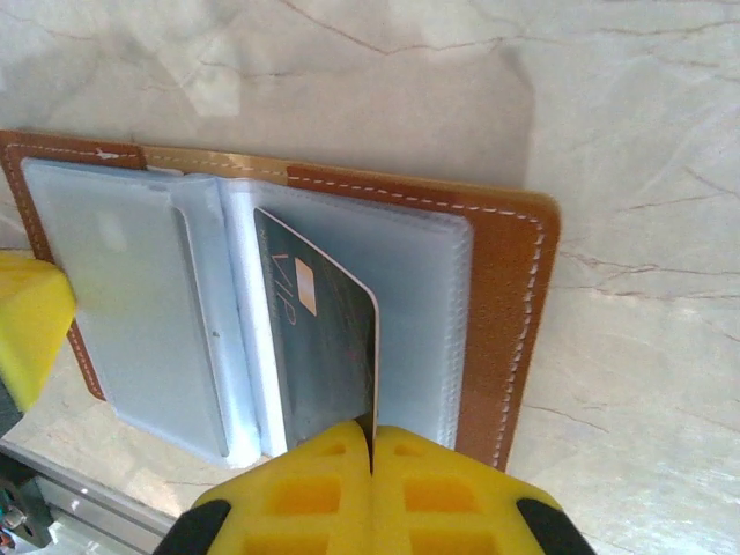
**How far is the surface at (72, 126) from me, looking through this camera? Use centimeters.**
The surface at (72, 126) sits about 12.5 centimeters away.

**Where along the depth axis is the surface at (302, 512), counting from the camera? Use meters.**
It's roughly 0.071 meters from the lens.

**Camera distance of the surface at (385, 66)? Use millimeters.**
87 millimeters.

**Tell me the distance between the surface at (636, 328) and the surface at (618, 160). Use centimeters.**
About 3.5 centimeters.

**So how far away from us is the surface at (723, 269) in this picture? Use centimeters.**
Depth: 8.1 centimeters.

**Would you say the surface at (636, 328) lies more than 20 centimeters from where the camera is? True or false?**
False.

